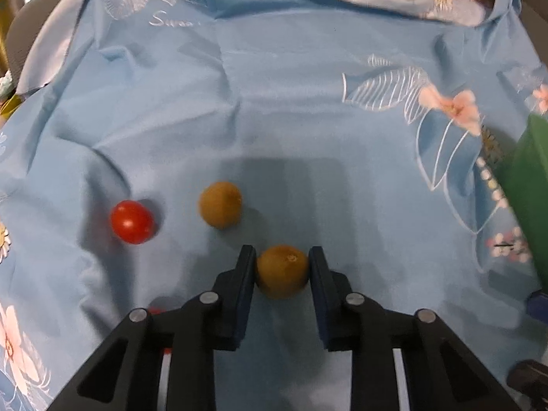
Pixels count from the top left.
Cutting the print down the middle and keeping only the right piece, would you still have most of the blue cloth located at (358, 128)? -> yes
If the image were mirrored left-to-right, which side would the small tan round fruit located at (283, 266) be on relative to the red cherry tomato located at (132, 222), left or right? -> left
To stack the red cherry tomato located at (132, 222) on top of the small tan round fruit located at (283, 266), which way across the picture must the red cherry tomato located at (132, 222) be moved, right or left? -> right
